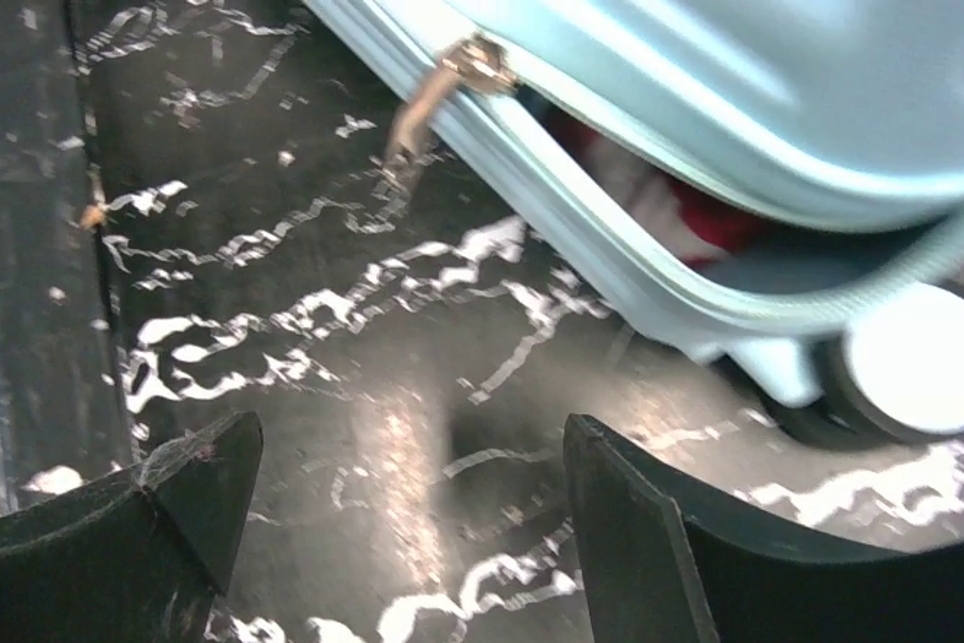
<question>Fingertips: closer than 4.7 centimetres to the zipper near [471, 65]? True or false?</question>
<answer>False.</answer>
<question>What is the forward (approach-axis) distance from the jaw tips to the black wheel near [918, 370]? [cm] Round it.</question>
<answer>3 centimetres.</answer>
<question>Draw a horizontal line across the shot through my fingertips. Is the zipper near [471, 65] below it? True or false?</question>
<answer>False.</answer>
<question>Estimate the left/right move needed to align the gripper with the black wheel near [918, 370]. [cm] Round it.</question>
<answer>Right 15 centimetres.</answer>
